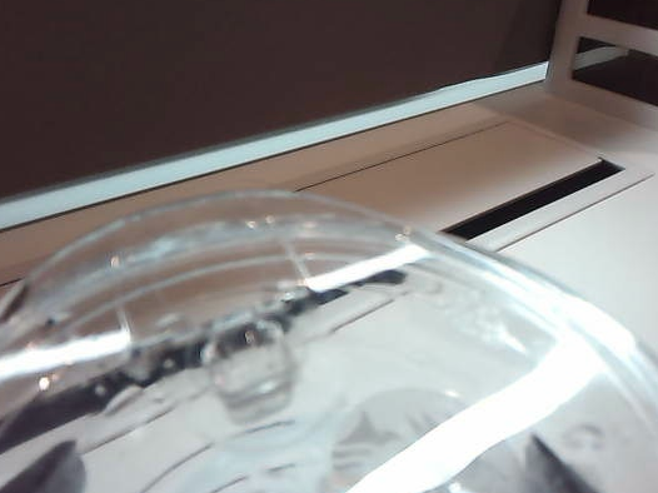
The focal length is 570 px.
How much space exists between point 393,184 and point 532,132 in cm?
13.2

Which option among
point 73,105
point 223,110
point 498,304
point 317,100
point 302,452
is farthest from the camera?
point 317,100

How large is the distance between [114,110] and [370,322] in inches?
6.43

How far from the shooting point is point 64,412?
0.20m

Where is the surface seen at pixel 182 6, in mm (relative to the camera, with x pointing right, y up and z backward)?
(-70, 115, -273)

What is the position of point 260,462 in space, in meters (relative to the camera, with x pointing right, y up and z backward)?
(-0.021, -0.068, -0.181)

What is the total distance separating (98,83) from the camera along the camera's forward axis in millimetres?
271

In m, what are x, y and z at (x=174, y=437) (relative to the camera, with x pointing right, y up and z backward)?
(-0.050, -0.062, -0.189)

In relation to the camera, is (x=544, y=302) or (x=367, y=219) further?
(x=367, y=219)

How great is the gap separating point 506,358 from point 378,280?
6.6 cm

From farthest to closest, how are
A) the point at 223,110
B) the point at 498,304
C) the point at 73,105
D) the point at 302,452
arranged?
1. the point at 223,110
2. the point at 73,105
3. the point at 498,304
4. the point at 302,452

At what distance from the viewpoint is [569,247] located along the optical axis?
0.902ft

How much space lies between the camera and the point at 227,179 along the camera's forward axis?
0.33 metres

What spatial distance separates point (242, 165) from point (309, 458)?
8.24 inches

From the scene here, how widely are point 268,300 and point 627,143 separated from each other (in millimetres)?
281

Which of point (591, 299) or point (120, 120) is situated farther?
point (120, 120)

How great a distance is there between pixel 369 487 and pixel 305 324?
0.245 ft

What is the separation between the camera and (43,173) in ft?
0.92

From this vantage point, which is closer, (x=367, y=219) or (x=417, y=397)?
(x=417, y=397)

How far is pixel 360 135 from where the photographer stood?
0.38 m

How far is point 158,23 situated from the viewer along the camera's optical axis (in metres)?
0.27

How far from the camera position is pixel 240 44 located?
30.1 centimetres

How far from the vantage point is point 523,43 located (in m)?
0.43
